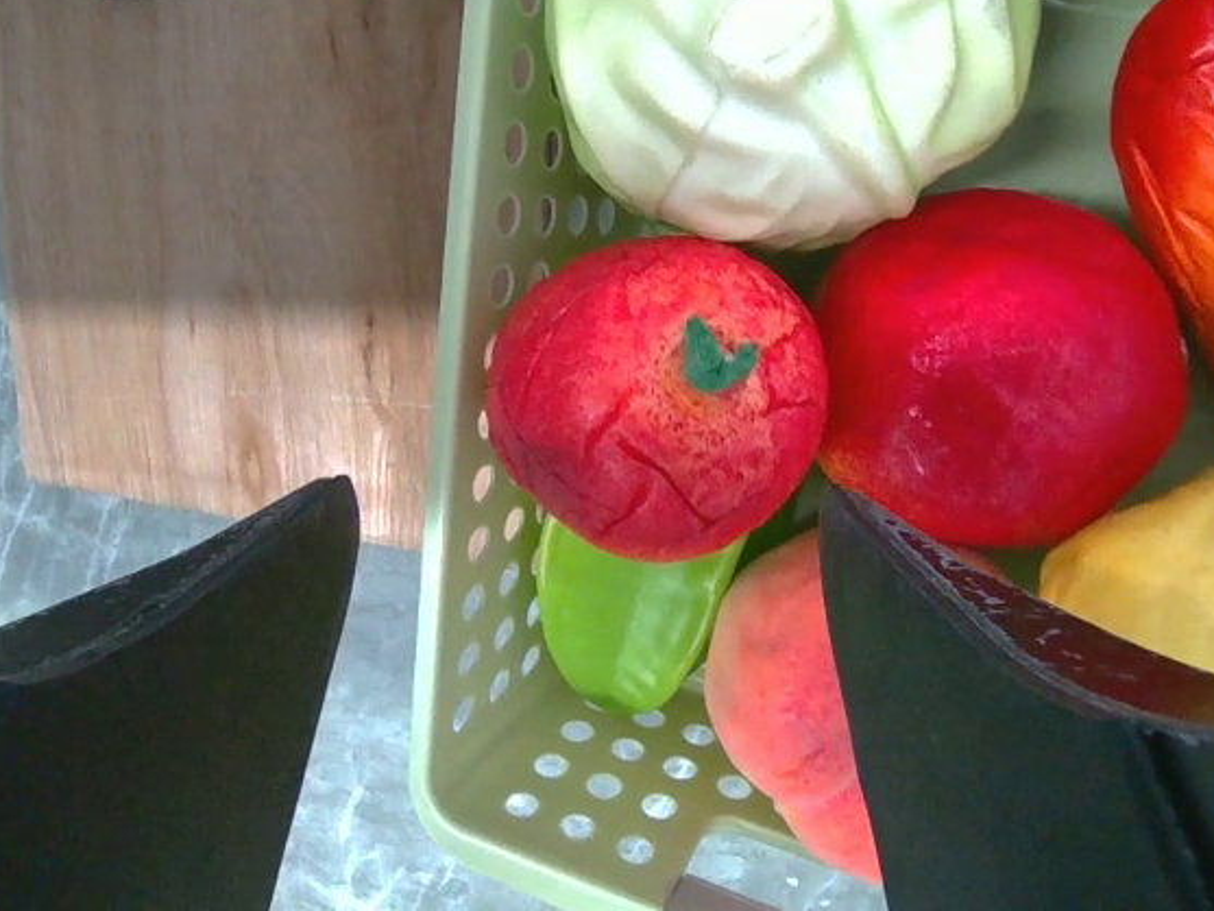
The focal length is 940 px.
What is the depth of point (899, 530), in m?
0.121
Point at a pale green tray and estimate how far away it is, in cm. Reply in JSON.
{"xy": [456, 519], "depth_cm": 20.4}
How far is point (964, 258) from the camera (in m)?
0.173
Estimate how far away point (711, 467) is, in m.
0.158
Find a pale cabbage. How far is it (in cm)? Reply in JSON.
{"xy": [794, 29], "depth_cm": 13.8}
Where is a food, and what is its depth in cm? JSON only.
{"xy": [657, 395], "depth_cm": 15.6}
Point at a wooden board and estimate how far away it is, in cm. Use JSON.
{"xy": [205, 236], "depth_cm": 30.3}
